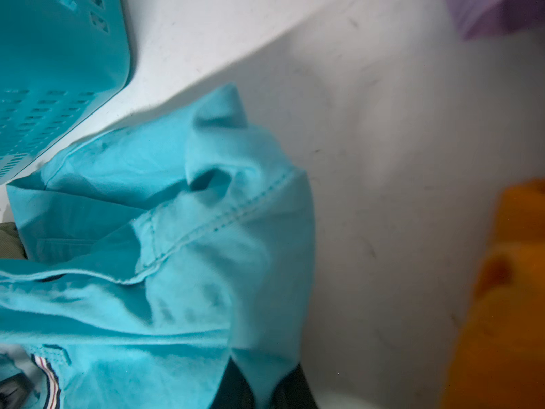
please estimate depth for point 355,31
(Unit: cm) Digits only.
7.2
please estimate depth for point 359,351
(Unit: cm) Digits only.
8.5
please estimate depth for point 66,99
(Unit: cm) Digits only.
11.3
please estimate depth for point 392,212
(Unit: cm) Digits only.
7.4
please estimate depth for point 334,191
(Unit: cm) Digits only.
8.1
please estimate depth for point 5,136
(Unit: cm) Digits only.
12.7
